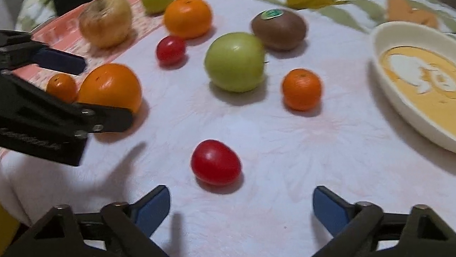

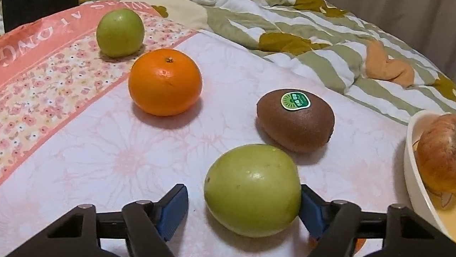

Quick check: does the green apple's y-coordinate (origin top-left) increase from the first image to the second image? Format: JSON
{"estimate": "yes"}
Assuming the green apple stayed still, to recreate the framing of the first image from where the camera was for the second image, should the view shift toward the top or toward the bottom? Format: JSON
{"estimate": "toward the bottom"}
